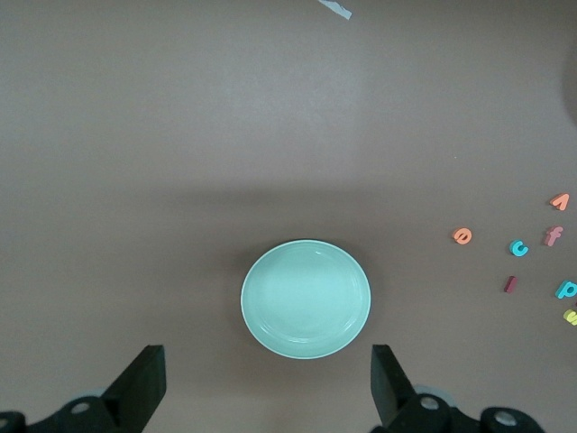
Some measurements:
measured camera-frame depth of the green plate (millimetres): 551
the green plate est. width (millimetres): 197
